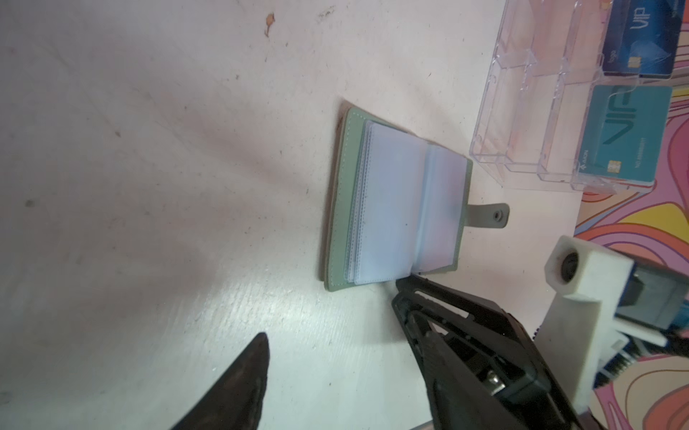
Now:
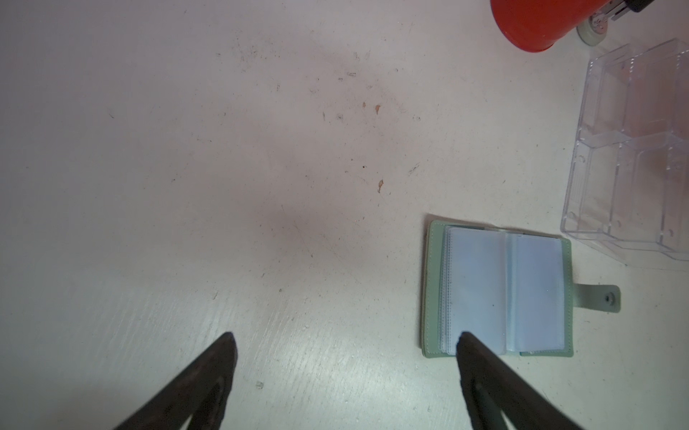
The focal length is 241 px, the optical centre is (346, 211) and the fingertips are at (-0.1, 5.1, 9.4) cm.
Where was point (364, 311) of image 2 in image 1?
[242, 236]
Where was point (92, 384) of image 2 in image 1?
out of view
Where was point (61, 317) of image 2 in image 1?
out of view
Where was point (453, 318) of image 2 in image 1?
[364, 240]
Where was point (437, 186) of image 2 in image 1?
[359, 56]
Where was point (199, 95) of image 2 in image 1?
out of view
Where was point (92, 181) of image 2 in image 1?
out of view
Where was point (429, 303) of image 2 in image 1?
[337, 224]
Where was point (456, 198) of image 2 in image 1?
[380, 83]
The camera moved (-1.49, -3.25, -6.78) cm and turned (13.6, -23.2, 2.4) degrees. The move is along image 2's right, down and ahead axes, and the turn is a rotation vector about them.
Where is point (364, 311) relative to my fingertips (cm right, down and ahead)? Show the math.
Same point in image 1: (242, 236)
Lens distortion: small
Without the rotation = (242, 236) rotated by (-13.6, 23.2, -2.4) degrees = (345, 295)
Parallax in x = 345 - 364 = -19 px
Pixels from centre = 345 - 346 = -1 px
Depth = (focal length * move right - pixels from centre * move ahead) / parallax = (241 * (-1.49) - (-1) * (-6.78)) / (-19) = (-359.09 - 6.78) / (-19) = -365.87 / (-19) = 19.3 cm
Right of the camera ~ 1.5 cm
Down from the camera ~ 7.5 cm
Offset = (right, down, depth) - fingertips = (1.5, 7.5, 19.3) - (-0.1, 5.1, 9.4) = (1.6, 2.4, 9.9) cm
Between the fingers? no
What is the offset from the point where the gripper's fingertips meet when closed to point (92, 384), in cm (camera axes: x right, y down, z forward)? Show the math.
Same point in image 1: out of view, so can't triangulate
Depth by eye ~ 14.9 cm
Right of the camera ~ -15.8 cm
Down from the camera ~ 10.1 cm
Offset = (right, down, depth) - fingertips = (-15.8, 10.1, 14.9) - (-0.1, 5.1, 9.4) = (-15.7, 5.0, 5.5) cm
Between the fingers? no
